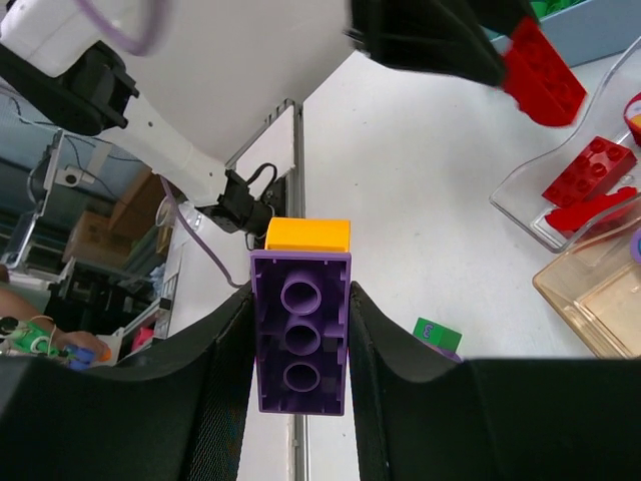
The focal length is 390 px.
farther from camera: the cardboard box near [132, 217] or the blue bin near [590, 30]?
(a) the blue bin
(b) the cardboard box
b
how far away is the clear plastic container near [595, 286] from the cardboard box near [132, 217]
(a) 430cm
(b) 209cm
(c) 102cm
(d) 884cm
a
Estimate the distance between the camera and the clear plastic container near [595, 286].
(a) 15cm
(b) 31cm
b
